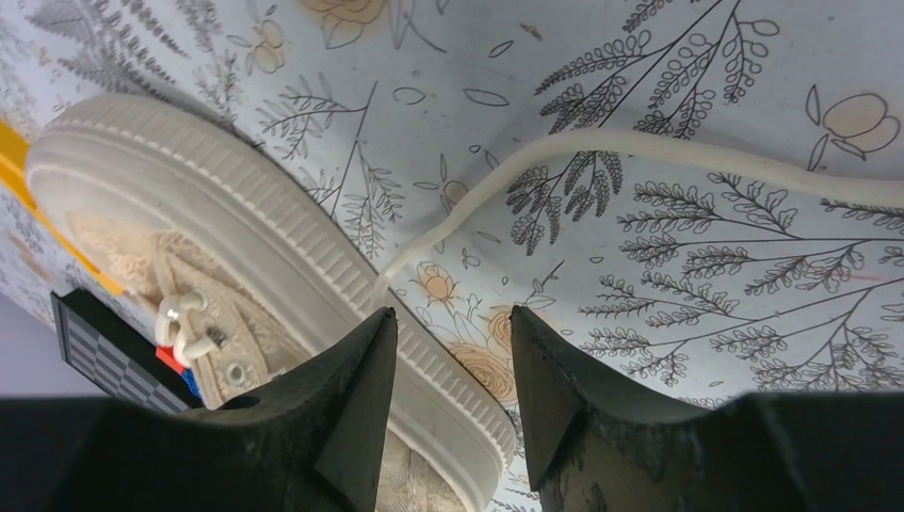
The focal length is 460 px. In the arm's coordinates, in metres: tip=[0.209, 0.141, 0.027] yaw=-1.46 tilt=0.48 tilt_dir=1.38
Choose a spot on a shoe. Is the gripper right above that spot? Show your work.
Shoe: at (177, 208)
Going straight down, the gripper lands at: (487, 267)
Offset right in the image ≈ -0.101 m
Offset up in the image ≈ 0.020 m
Image right, in the arm's axes = (cos(yaw), sin(yaw)) = (cos(-1.46), sin(-1.46)) = (0.111, -0.994)
Image up, in the arm's axes = (-sin(yaw), cos(yaw)) = (0.994, 0.111)
Move = offset right * image right + offset up * image up = -0.101 * (0.111, -0.994) + 0.020 * (0.994, 0.111) = (0.009, 0.103) m
Goal = tip + move = (0.209, 0.141) + (0.009, 0.103) = (0.218, 0.244) m
Length of the move = sqrt(0.009^2 + 0.103^2) = 0.103 m
Lined up (within 0.02 m)? 0.103 >= 0.02, so no
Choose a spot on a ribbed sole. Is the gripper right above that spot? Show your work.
Ribbed sole: at (127, 144)
Going straight down, the gripper lands at: (487, 267)
Offset right in the image ≈ -0.127 m
Offset up in the image ≈ 0.037 m
Image right, in the arm's axes = (cos(yaw), sin(yaw)) = (cos(-1.46), sin(-1.46)) = (0.111, -0.994)
Image up, in the arm's axes = (-sin(yaw), cos(yaw)) = (0.994, 0.111)
Move = offset right * image right + offset up * image up = -0.127 * (0.111, -0.994) + 0.037 * (0.994, 0.111) = (0.023, 0.130) m
Goal = tip + move = (0.209, 0.141) + (0.023, 0.130) = (0.232, 0.271) m
Length of the move = sqrt(0.023^2 + 0.130^2) = 0.132 m
Lined up (within 0.02 m)? 0.132 >= 0.02, so no
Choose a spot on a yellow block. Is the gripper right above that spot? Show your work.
Yellow block: at (11, 165)
Going straight down, the gripper lands at: (487, 267)
Offset right in the image ≈ -0.301 m
Offset up in the image ≈ -0.024 m, after correcting for the viewing angle (in raw pixels, the point is above the landing spot)
Image right, in the arm's axes = (cos(yaw), sin(yaw)) = (cos(-1.46), sin(-1.46)) = (0.111, -0.994)
Image up, in the arm's axes = (-sin(yaw), cos(yaw)) = (0.994, 0.111)
Move = offset right * image right + offset up * image up = -0.301 * (0.111, -0.994) + (-0.024) * (0.994, 0.111) = (-0.057, 0.297) m
Goal = tip + move = (0.209, 0.141) + (-0.057, 0.297) = (0.152, 0.438) m
Length of the move = sqrt((-0.057)^2 + 0.297^2) = 0.302 m
Lined up (within 0.02 m)? 0.302 >= 0.02, so no
